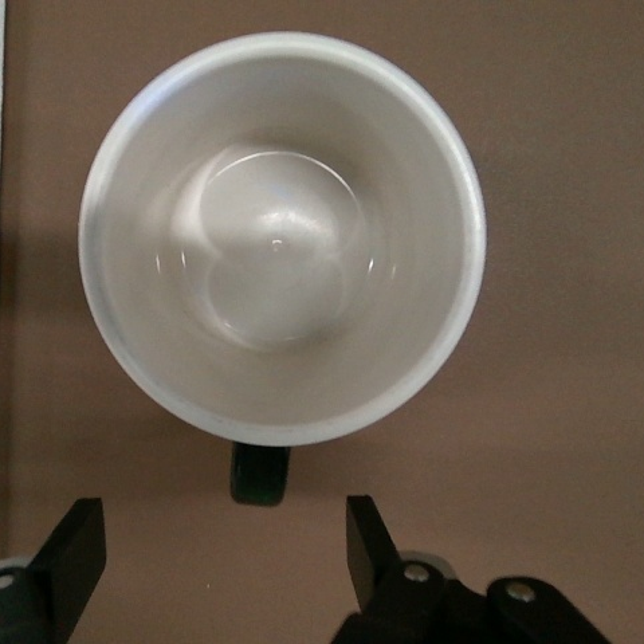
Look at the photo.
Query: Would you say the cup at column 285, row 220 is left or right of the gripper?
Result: From what I can see, right.
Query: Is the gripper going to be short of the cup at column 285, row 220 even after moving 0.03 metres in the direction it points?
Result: yep
